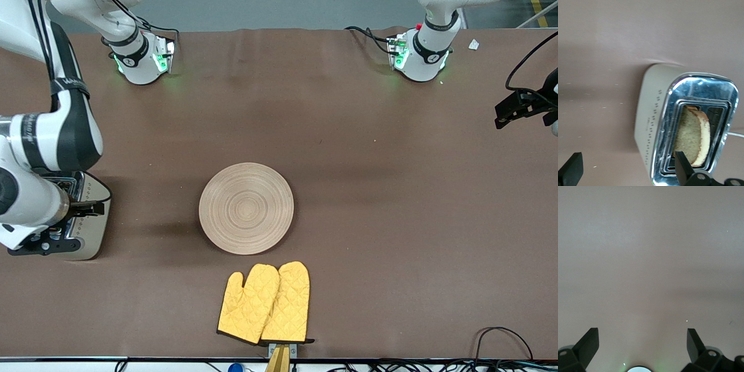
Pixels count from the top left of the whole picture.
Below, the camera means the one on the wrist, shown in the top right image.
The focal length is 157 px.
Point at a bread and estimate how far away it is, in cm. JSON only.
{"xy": [693, 135], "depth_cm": 26.4}
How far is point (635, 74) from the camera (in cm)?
41.8
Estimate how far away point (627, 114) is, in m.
0.45
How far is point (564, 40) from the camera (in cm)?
35.7
